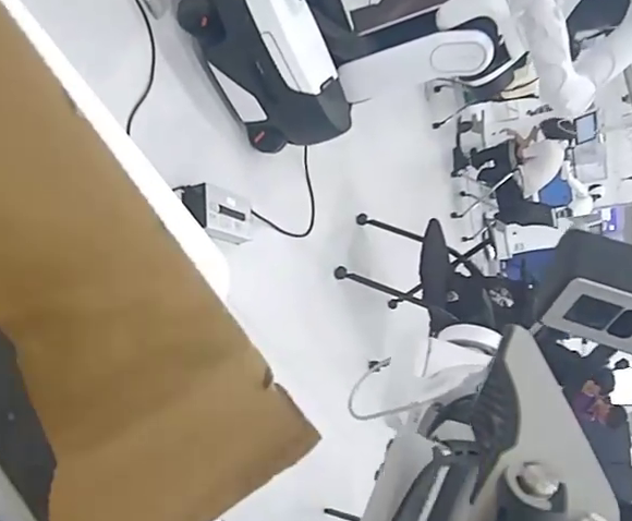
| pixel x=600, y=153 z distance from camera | 5.1 meters |
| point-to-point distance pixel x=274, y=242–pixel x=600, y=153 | 4.3 meters |
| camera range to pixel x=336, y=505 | 2.2 meters |
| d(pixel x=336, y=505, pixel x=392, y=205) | 1.8 meters |
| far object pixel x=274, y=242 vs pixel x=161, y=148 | pixel x=274, y=242 |
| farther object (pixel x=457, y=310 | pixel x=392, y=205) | pixel x=392, y=205 |
